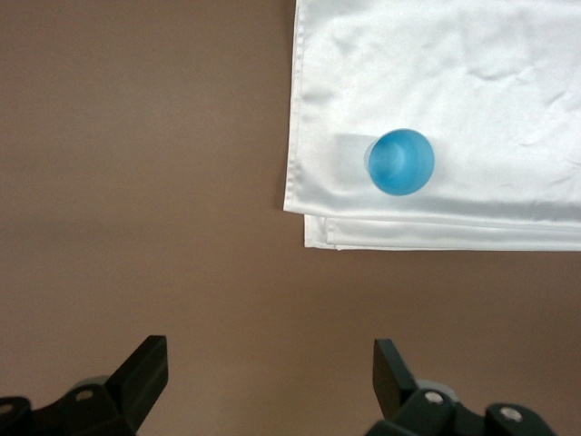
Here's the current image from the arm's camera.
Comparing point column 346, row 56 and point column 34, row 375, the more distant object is point column 34, row 375.
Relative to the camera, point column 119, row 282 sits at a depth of 0.522 metres.
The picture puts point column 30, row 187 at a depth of 0.493 metres.
